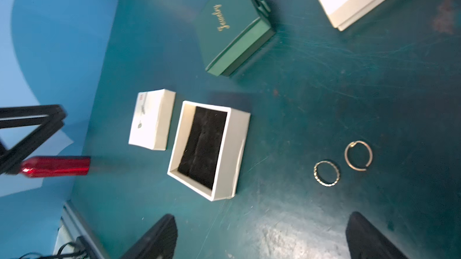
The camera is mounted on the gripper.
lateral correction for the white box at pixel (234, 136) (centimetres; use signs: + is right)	-2.8
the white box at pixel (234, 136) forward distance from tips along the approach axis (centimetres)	11.2
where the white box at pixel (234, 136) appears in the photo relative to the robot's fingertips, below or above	above
